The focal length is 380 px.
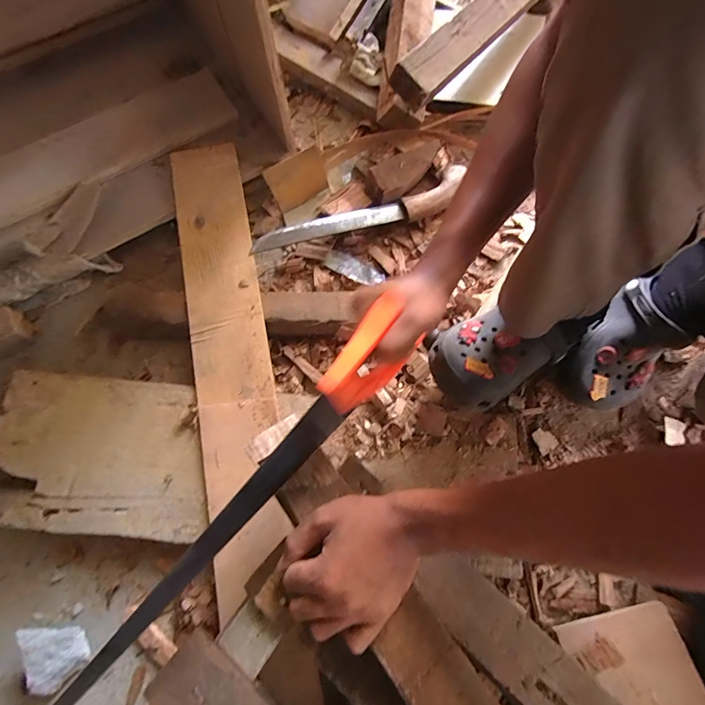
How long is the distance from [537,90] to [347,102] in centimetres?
41.1

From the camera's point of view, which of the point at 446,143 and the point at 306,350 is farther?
the point at 446,143

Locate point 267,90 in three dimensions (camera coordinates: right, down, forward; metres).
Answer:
(-0.153, -0.475, 0.685)

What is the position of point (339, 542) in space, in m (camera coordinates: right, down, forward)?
(-0.011, 0.152, 0.303)

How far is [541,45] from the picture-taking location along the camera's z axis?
0.33 metres

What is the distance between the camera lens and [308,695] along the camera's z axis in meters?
0.40

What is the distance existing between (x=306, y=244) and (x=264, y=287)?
9.3 cm

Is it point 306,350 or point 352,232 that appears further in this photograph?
point 352,232

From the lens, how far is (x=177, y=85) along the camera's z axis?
612 mm

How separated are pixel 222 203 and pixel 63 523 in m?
0.47

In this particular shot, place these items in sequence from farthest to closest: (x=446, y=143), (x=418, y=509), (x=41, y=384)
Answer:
(x=446, y=143) → (x=41, y=384) → (x=418, y=509)

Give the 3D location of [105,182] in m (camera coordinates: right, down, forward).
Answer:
(-0.366, -0.252, 0.560)

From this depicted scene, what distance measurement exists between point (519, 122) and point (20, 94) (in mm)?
840

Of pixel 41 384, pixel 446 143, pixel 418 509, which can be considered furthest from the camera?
pixel 446 143

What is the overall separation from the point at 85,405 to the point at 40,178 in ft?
1.22

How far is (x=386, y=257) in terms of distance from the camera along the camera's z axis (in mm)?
583

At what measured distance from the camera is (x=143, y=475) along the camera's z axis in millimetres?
469

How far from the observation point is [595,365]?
48.4 centimetres

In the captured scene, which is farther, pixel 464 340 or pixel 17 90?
pixel 17 90

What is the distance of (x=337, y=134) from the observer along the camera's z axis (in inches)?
25.75

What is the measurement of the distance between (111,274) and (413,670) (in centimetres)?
62.4

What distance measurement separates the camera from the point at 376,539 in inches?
11.94

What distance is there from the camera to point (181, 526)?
0.45m
